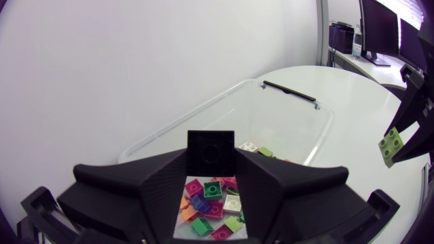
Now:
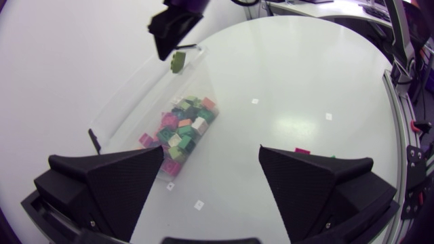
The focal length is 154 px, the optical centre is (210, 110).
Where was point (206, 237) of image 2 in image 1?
out of view
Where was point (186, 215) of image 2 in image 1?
out of view
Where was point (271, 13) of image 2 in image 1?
[331, 62]
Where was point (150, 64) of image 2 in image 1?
[234, 94]
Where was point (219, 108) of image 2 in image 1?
hidden
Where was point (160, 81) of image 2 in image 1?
[237, 120]
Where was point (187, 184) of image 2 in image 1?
out of view
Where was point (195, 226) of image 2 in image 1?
out of view
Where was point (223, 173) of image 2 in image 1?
out of view
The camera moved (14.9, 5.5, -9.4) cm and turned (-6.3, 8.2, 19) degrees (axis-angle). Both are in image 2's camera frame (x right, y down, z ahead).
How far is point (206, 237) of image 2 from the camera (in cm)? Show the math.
In image 1: out of view, so can't triangulate
Estimated depth ≈ 21.1 cm
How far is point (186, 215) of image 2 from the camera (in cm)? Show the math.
In image 1: out of view, so can't triangulate
Estimated depth ≈ 25.2 cm
